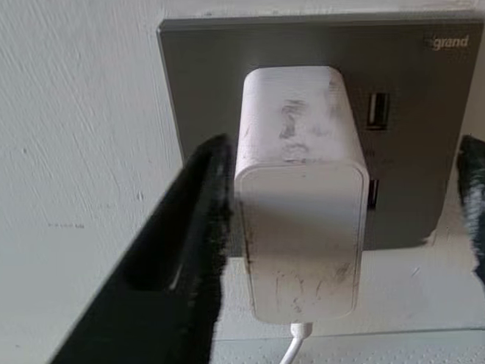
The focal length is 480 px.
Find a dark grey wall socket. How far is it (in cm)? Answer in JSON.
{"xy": [402, 56], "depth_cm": 13.9}
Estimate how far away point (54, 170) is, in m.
0.171
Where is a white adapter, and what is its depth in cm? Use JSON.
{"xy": [300, 176], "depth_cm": 10.5}
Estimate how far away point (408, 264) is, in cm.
20.6
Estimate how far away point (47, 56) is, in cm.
14.6
